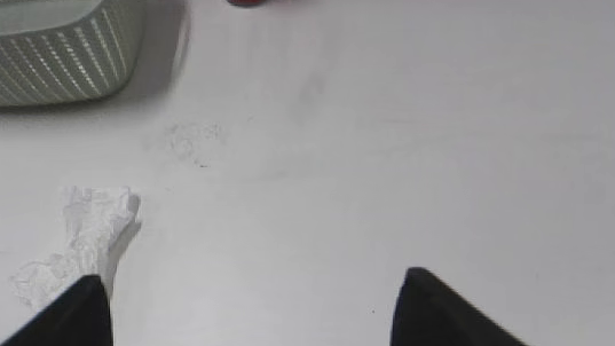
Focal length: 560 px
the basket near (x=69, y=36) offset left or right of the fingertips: left by 117 millimeters
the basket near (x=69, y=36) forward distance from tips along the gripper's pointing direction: 290 millimeters
